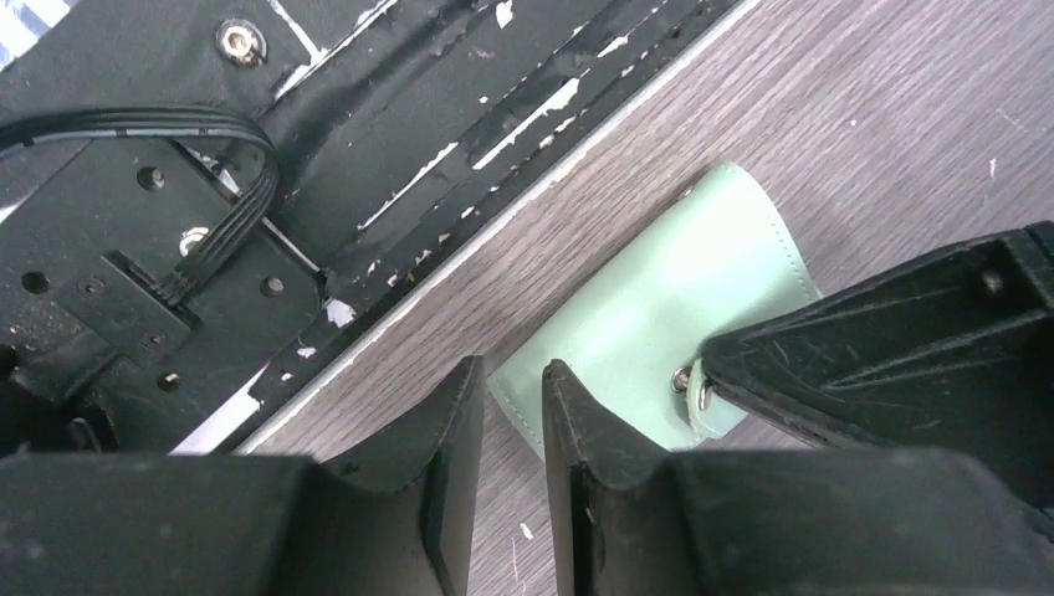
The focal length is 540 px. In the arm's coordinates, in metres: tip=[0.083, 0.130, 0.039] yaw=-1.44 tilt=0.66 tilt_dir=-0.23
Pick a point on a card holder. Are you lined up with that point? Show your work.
Card holder: pixel (671, 311)
Going straight down, the gripper lands at: (484, 333)
Offset right in the image ≈ 0.054 m
Offset up in the image ≈ 0.011 m
Image right, in the arm's axes = (cos(yaw), sin(yaw)) = (cos(-1.44), sin(-1.44)) = (0.130, -0.991)
Image up, in the arm's axes = (-sin(yaw), cos(yaw)) = (0.991, 0.130)
Move = offset right × image right + offset up × image up = 0.054 × (0.130, -0.991) + 0.011 × (0.991, 0.130) = (0.018, -0.052) m
Target = tip + move = (0.083, 0.130) + (0.018, -0.052) = (0.101, 0.078) m
Distance to move = √(0.018² + (-0.052)²) = 0.055 m
Lined up (within 0.02 m)? 0.055 ≥ 0.02, so no
